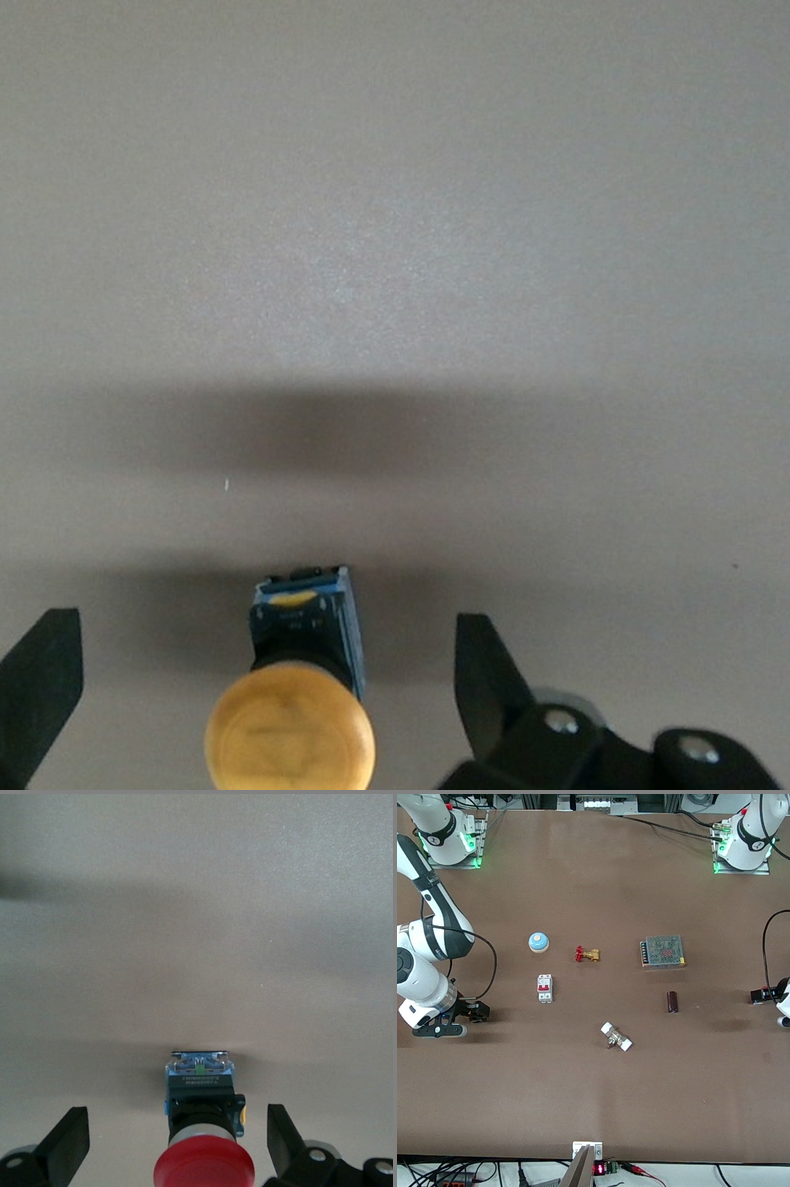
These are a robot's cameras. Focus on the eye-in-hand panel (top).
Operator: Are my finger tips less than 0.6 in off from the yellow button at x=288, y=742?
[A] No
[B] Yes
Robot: [A]
